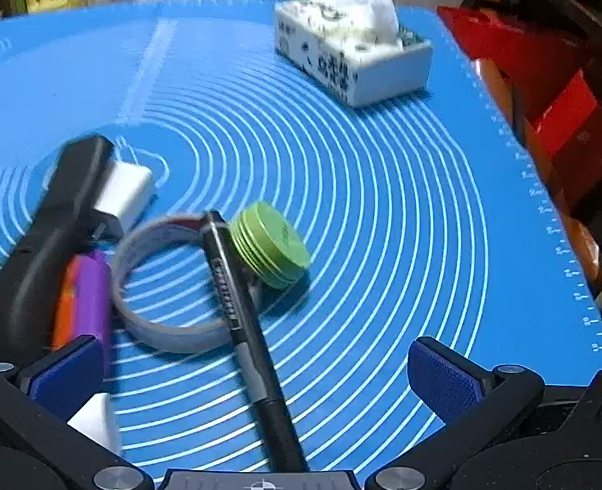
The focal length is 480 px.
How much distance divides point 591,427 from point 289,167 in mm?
297

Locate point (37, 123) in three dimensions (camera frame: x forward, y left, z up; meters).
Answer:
(0.368, 0.232, 0.107)

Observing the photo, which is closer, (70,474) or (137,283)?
(70,474)

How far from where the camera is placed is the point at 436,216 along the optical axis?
1.046ft

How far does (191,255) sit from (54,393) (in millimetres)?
194

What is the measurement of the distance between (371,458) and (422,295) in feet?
0.339

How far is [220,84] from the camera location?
41.2 cm

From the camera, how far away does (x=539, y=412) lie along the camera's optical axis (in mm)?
84

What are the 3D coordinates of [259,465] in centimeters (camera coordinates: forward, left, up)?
(20.8, 1.8, -10.3)

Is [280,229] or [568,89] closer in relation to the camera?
[280,229]

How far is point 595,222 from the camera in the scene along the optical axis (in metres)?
0.684

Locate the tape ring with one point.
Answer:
(163, 331)

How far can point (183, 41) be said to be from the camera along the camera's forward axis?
1.532 feet

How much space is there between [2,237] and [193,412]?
18.7 centimetres

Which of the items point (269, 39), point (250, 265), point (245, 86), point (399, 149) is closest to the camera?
point (250, 265)

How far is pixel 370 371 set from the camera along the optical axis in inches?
9.59

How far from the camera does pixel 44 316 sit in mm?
225

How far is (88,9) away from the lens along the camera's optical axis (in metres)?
0.530

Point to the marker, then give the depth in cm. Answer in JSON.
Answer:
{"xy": [246, 325], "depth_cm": 22.3}
